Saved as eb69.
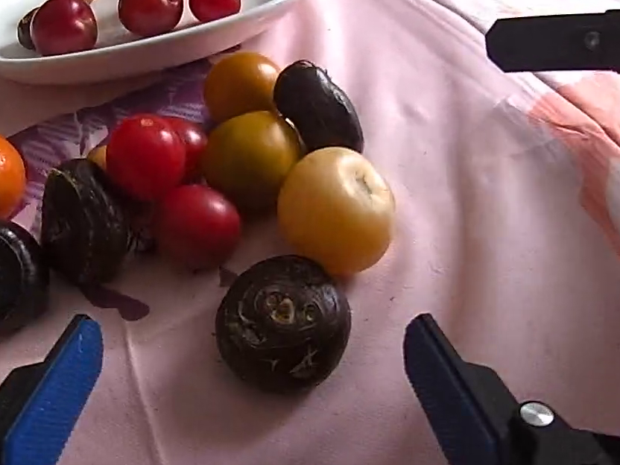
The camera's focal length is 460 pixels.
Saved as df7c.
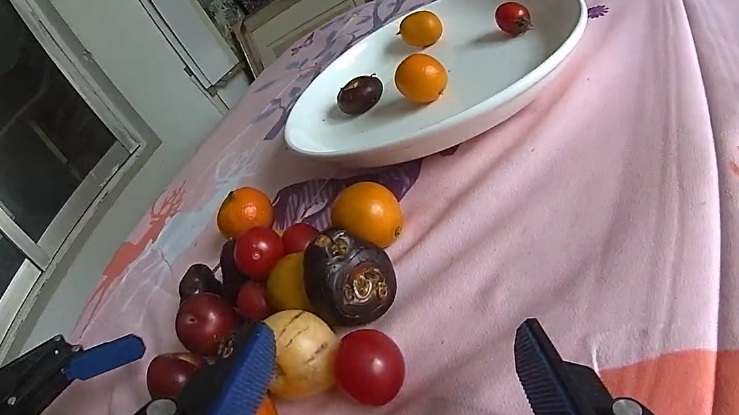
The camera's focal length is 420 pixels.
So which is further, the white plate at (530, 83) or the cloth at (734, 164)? the white plate
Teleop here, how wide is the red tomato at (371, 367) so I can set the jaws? 1.1 inches
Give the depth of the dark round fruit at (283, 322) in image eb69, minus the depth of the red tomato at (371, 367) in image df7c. -0.9 inches
